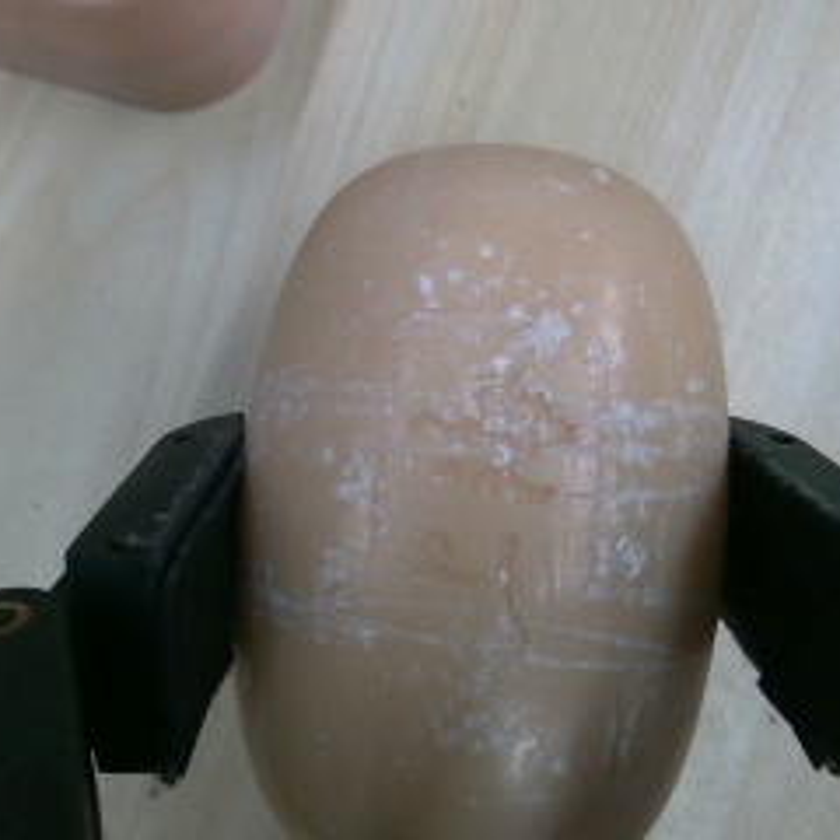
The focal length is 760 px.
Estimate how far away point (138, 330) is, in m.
0.136
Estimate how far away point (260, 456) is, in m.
0.080
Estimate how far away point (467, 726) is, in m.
0.070
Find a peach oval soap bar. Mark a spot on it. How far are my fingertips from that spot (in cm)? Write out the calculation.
Where the fingertips would meet: at (475, 463), depth ≈ 11.2 cm
Peach oval soap bar: at (484, 516), depth ≈ 7.1 cm
Ahead = object depth - fingertip depth = 7.1 - 11.2 = -4.1 cm
Right of the fingertips ≈ -0.3 cm
Down from the fingertips ≈ 0.3 cm
Straight-line distance = sqrt(ahead^2 + right^2 + down^2) = sqrt((-4.1)^2 + (-0.3)^2 + 0.3^2) = 4.1 cm
